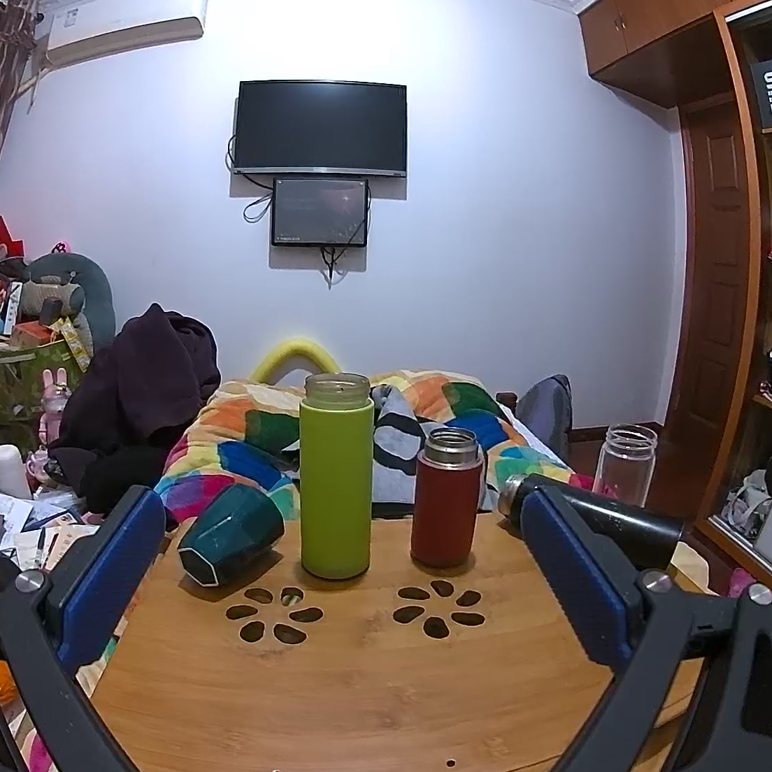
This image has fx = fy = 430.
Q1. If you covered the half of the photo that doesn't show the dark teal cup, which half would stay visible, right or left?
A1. left

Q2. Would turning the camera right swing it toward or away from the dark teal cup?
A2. away from

